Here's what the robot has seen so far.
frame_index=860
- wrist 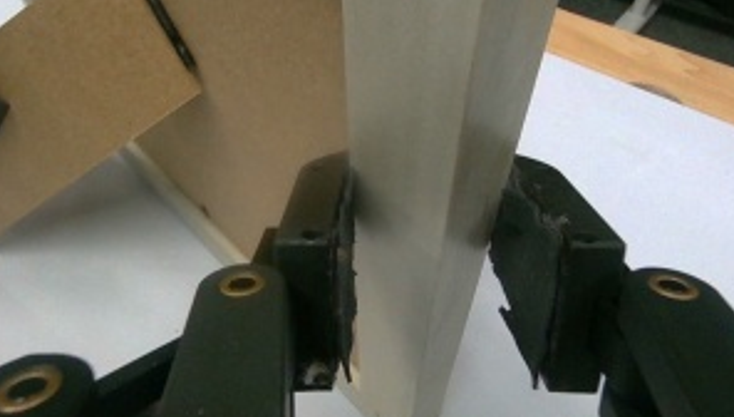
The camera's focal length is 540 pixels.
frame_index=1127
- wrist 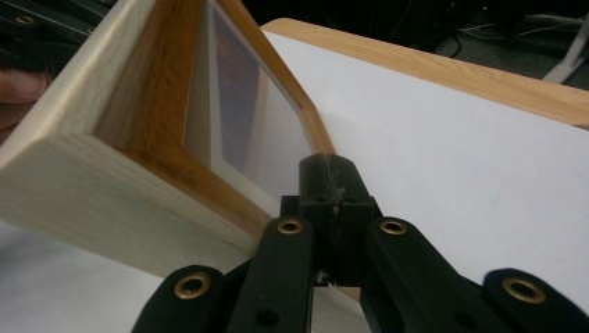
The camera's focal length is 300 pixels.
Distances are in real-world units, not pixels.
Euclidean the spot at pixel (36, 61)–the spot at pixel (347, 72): 341 mm
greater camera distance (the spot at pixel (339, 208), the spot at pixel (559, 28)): the spot at pixel (559, 28)
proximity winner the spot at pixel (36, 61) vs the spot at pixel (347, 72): the spot at pixel (36, 61)
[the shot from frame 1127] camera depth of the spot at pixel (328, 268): 83 mm
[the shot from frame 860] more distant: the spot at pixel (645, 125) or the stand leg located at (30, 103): the spot at pixel (645, 125)
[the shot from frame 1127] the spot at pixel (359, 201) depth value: 80 mm
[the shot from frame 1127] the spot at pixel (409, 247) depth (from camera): 65 mm
